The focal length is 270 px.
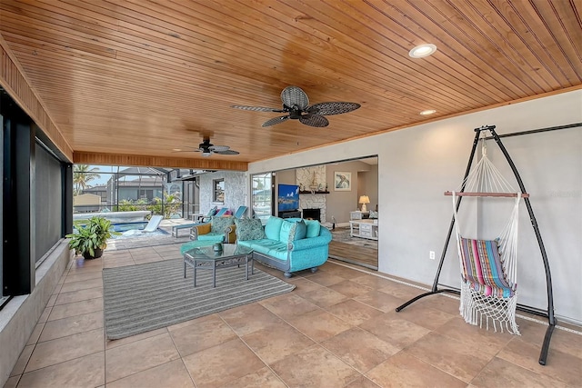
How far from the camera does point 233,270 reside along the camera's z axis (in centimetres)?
470

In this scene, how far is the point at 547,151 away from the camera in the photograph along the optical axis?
2.94 metres

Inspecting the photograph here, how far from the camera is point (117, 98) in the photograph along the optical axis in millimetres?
3037

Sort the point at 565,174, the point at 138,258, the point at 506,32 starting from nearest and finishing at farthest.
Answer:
the point at 506,32
the point at 565,174
the point at 138,258

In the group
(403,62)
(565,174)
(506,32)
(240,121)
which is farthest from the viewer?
(240,121)

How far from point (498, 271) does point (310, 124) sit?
2519 mm

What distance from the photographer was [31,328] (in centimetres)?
257

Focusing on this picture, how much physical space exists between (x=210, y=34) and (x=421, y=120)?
3227 millimetres

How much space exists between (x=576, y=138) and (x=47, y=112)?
5.97 meters

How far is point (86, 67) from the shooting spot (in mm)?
2291

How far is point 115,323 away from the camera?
111 inches

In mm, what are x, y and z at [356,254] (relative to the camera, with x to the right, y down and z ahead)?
(1393, 1287, 5797)

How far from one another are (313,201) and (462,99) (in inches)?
275

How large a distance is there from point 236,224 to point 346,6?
14.4ft

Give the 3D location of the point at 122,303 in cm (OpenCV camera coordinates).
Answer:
(-203, 132, 330)

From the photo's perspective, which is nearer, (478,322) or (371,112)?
(478,322)

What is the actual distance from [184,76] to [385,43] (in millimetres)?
1736

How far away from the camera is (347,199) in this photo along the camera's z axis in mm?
10898

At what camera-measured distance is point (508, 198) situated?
3.22 metres

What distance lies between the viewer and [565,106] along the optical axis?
9.25 ft

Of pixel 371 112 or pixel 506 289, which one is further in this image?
pixel 371 112

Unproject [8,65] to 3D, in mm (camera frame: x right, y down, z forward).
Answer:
(-2100, -954, 2041)
